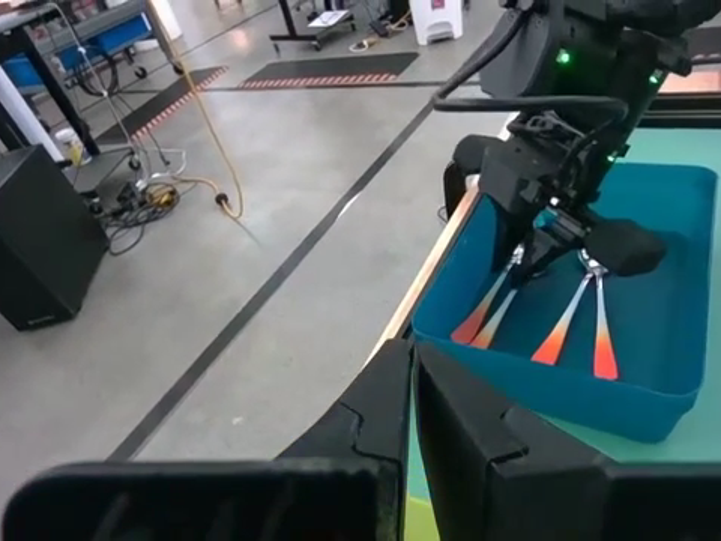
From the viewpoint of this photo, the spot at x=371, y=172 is 2.4 m away.
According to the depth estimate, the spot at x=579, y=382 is 0.3 m from the camera.
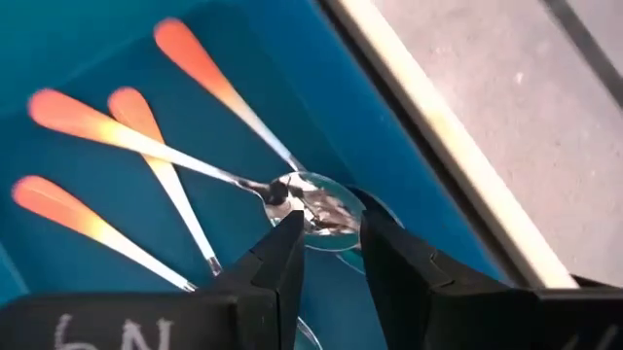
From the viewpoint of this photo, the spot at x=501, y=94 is 1.1 m away.
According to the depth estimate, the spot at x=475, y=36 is 1.1 m from the camera.
